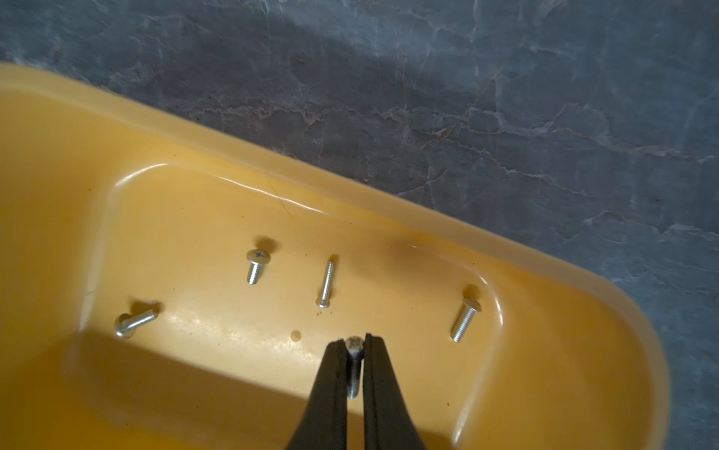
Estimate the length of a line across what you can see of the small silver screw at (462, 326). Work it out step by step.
Real size ≈ 2.4 cm
Edges: (456, 342), (474, 299)
Size in pixels = √((474 − 456)² + (342 − 299)²) = 47 px
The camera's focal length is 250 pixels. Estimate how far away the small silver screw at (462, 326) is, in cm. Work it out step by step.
Distance = focal length × real size / size in pixels = 250 × 2.4 / 47 = 12.8 cm
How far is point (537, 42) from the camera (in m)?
0.131
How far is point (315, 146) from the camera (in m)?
0.129
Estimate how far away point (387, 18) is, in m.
0.125
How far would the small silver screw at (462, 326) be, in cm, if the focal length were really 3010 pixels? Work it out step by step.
Distance = focal length × real size / size in pixels = 3010 × 2.4 / 47 = 153.7 cm
